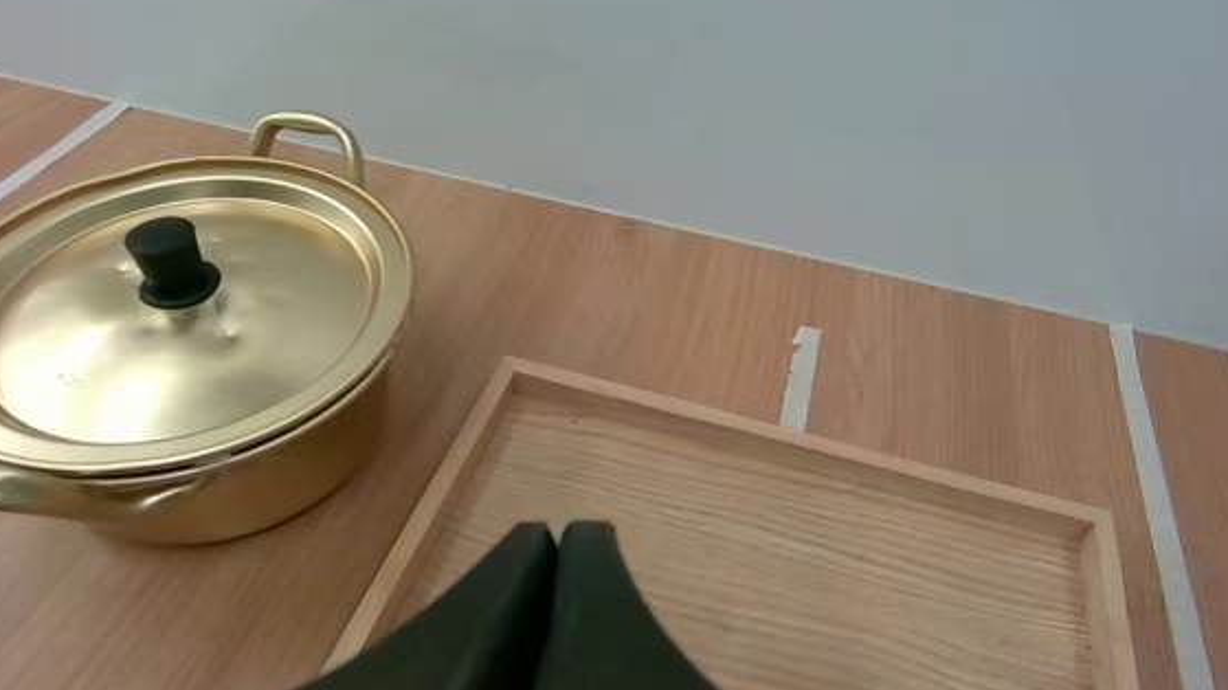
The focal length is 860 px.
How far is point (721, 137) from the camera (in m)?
0.448
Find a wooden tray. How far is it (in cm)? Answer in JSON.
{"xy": [919, 618], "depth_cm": 31.7}
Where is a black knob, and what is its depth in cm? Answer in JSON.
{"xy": [181, 277], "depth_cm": 30.3}
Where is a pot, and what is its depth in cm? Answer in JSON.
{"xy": [176, 330], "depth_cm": 30.0}
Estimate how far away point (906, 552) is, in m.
0.337
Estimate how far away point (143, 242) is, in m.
0.297
